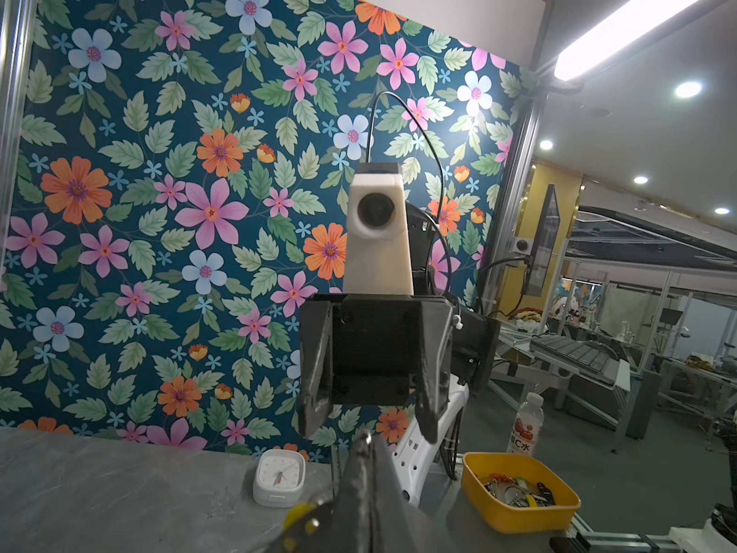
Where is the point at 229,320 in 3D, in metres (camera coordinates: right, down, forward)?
(-0.310, 0.093, 0.695)

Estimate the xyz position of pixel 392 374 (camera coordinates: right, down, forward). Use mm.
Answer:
(17, 64, 213)

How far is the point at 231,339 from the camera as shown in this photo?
27.55 inches

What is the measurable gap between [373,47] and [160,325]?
72.4 centimetres

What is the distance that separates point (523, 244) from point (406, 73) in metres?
0.455

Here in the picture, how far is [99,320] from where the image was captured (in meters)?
0.649

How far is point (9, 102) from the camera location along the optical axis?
0.571m

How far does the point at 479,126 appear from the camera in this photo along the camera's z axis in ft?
2.404

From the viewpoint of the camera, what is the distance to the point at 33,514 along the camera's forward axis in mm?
446

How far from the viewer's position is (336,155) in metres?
0.688

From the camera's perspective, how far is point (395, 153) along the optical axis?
0.706 meters

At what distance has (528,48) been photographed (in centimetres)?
84.3

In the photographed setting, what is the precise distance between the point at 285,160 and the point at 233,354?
42.1 centimetres

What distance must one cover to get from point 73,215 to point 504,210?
0.922 metres

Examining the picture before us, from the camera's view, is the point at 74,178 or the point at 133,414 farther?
the point at 133,414

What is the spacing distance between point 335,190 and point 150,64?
0.416m

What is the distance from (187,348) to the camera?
685 millimetres

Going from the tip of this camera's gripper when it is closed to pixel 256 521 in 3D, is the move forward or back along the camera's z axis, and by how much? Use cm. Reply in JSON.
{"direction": "forward", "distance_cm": 42.4}

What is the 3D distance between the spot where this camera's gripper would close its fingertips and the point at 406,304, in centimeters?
12.1

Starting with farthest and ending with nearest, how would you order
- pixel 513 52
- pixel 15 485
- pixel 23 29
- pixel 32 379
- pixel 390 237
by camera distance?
pixel 513 52
pixel 32 379
pixel 23 29
pixel 15 485
pixel 390 237

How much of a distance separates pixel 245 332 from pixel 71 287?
34.7cm

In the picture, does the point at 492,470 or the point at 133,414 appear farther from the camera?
the point at 492,470

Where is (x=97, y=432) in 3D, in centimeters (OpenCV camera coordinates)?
(-58.1, 31.5, 66.8)

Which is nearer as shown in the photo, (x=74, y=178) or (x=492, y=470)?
(x=74, y=178)

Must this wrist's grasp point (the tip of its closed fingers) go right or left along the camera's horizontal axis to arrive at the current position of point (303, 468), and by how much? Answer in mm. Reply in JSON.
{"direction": "left", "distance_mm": 126}

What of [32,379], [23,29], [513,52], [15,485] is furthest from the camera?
[513,52]

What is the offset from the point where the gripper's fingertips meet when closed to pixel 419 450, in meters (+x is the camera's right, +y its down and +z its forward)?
(0.078, 0.196, 0.376)
